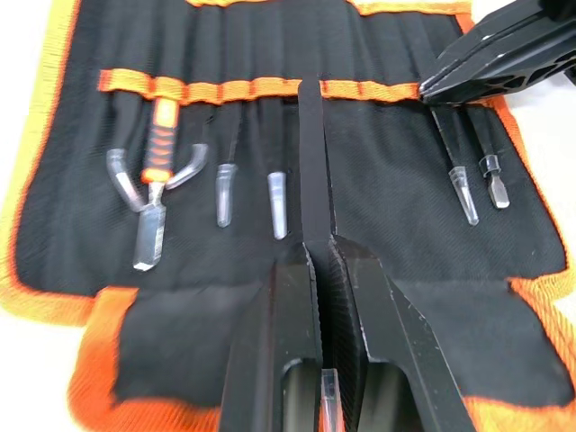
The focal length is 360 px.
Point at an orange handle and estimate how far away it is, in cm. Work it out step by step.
Pixel: (165, 116)
Endpoints: (148, 140), (174, 142)
Span in pixels = √((174 − 148)² + (142 − 140)²) = 26 px
Physical span ≈ 1.0 cm
Depth = focal length × physical span / span in pixels = 360 × 1.0 / 26 = 13.8 cm
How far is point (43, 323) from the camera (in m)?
0.117
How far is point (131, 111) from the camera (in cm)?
14.8
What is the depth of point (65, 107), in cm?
14.9
